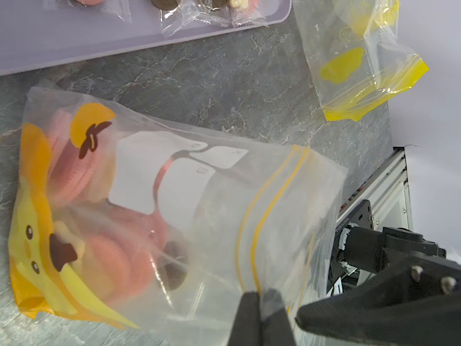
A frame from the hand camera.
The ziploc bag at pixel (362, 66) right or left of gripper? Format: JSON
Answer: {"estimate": "right"}
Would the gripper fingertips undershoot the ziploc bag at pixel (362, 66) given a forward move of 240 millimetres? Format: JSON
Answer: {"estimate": true}
